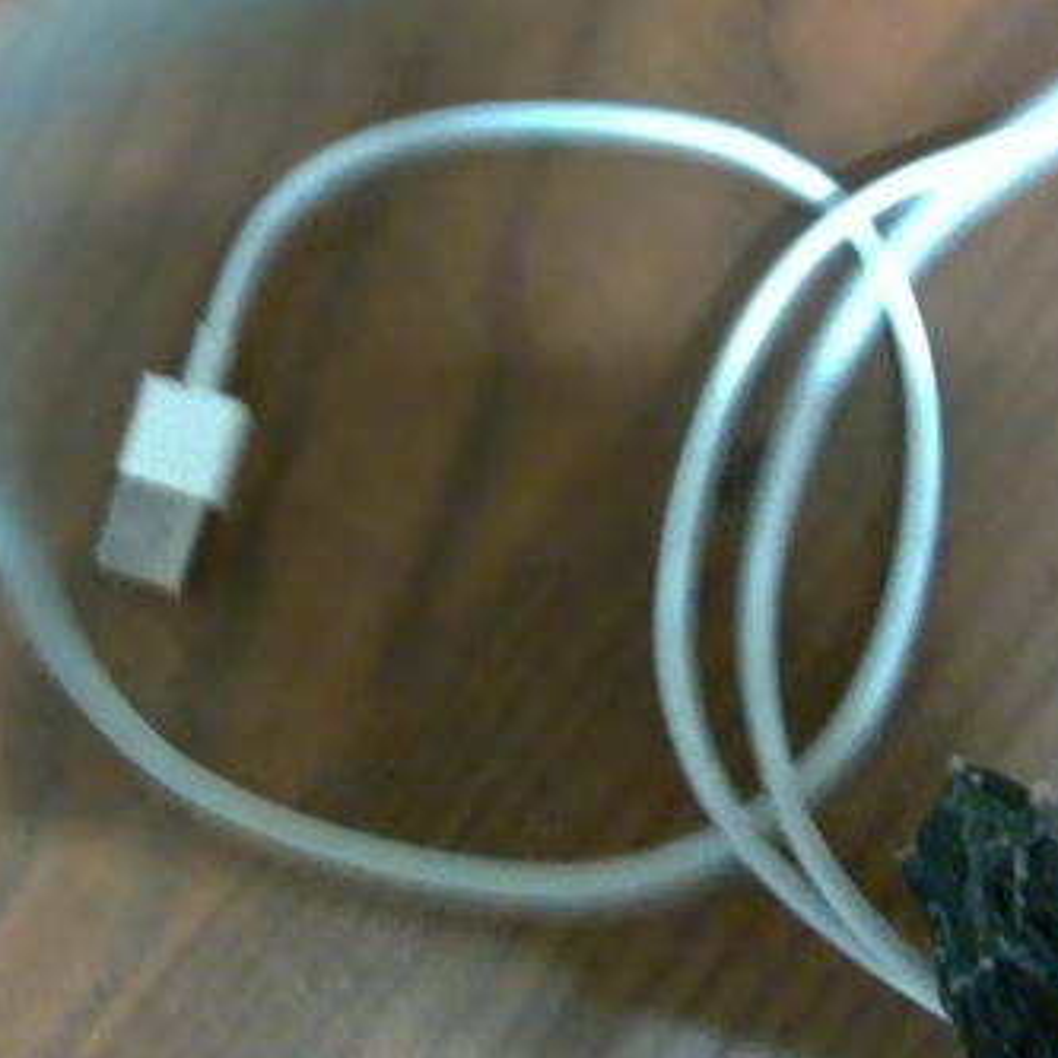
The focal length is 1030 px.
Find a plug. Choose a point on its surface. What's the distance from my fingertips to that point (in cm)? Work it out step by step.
Where the fingertips would meet: pixel (382, 892), depth ≈ 9.5 cm
Plug: pixel (185, 433), depth ≈ 13.3 cm
Ahead = object depth − fingertip depth = 13.3 − 9.5 = 3.8 cm
Right of the fingertips ≈ -2.5 cm
Down from the fingertips ≈ -4.5 cm
Total distance = √(ahead² + right² + down²) = √(3.8² + (-2.5)² + (-4.5)²) = 6.4 cm
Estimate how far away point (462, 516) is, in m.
0.125
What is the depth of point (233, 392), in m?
0.137
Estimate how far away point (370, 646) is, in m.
0.127
